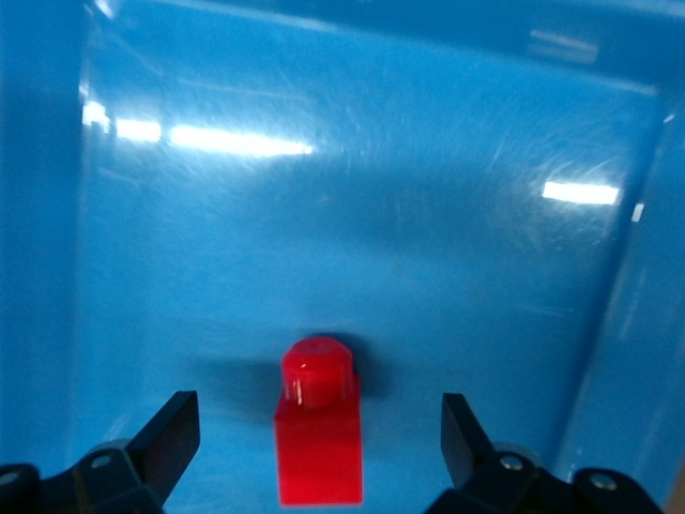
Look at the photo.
Prompt: Determine how far the end effector tips are from the red block. Report lengths in cm. Use a full sentence.
Response: The red block sits 1.9 cm from the gripper's fingertips.

